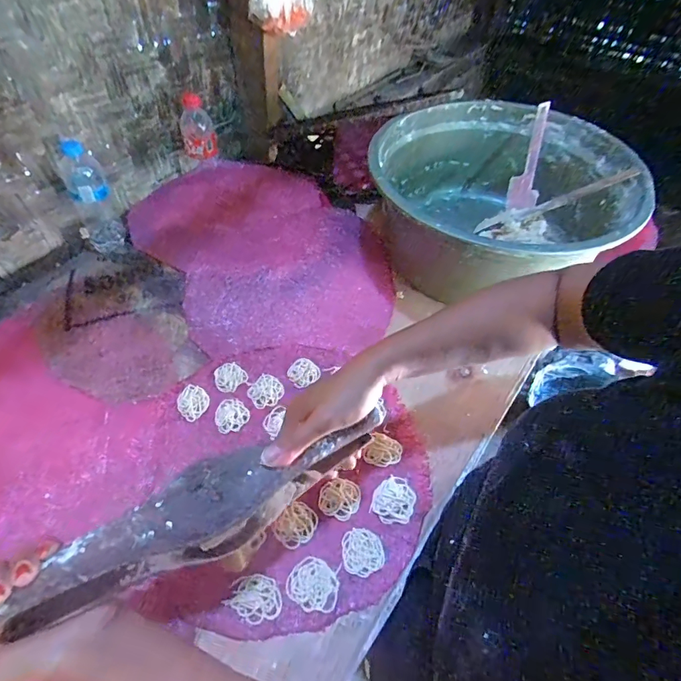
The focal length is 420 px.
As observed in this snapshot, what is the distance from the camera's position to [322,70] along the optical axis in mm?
1192

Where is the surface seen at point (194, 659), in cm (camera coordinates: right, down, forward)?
(-11.5, 25.2, 32.8)

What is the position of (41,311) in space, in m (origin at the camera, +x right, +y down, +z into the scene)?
(-0.450, -0.044, 0.627)

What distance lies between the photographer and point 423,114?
0.742 meters

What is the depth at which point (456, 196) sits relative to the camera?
86.6 cm

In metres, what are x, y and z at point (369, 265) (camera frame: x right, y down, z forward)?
(0.051, -0.132, 0.728)

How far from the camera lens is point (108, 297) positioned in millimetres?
652

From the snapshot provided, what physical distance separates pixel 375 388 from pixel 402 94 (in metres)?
1.406

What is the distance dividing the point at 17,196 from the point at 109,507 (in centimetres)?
59.9

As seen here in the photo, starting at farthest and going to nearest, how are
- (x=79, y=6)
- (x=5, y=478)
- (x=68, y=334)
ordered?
(x=79, y=6) → (x=68, y=334) → (x=5, y=478)

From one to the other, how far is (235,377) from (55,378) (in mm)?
236

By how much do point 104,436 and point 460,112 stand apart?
78.5 centimetres

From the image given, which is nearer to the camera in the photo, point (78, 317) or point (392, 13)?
point (78, 317)

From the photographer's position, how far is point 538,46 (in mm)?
1591

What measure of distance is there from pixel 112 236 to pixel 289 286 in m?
0.460

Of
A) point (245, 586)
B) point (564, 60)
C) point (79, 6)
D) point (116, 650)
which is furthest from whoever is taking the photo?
point (564, 60)

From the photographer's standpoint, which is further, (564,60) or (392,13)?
(564,60)

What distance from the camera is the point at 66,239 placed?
2.718 ft

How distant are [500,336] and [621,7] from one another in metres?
1.734

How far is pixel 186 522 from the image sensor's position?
1.023 feet

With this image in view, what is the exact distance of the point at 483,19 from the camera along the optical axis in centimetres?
146.8

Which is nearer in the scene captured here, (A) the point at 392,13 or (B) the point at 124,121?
(B) the point at 124,121

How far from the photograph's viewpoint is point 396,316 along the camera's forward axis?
68.7 centimetres
